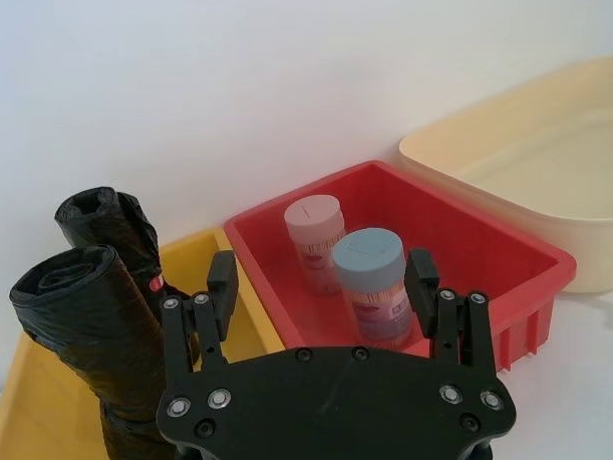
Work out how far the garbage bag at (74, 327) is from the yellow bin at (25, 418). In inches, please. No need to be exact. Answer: 5 in
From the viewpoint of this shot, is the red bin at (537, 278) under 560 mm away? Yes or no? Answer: yes
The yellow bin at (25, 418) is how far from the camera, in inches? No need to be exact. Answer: 10 in
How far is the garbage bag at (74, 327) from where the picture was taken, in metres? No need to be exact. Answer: 0.18 m
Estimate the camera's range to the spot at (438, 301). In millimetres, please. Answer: 151 mm
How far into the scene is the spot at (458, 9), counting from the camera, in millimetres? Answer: 412 mm
